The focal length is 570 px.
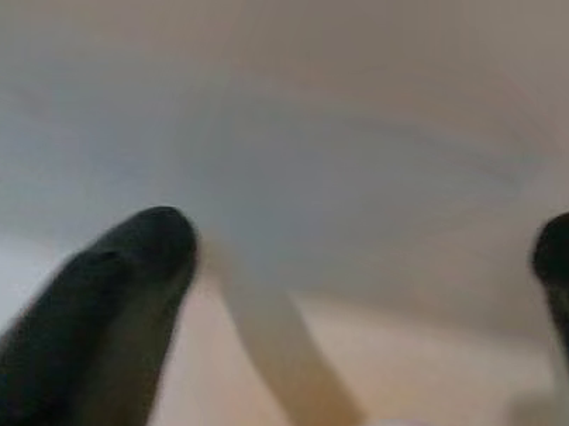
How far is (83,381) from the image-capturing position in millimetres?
63

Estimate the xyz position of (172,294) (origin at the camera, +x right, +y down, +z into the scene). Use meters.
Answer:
(-0.018, 0.013, 0.092)

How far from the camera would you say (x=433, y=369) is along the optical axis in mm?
115

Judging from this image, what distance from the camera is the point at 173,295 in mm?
94

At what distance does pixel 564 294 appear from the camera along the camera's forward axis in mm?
85

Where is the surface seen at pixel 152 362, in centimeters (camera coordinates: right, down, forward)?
(-1.8, 2.1, 8.1)

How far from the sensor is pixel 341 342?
0.118 meters

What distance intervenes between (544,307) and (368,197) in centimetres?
4.0

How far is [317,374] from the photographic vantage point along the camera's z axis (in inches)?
4.74

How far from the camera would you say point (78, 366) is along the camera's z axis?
2.50 inches

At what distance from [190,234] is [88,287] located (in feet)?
0.130

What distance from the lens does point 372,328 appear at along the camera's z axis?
117mm

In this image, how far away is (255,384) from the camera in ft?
0.395

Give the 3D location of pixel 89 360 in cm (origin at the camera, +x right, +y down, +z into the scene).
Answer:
(-2.2, 1.7, 6.5)
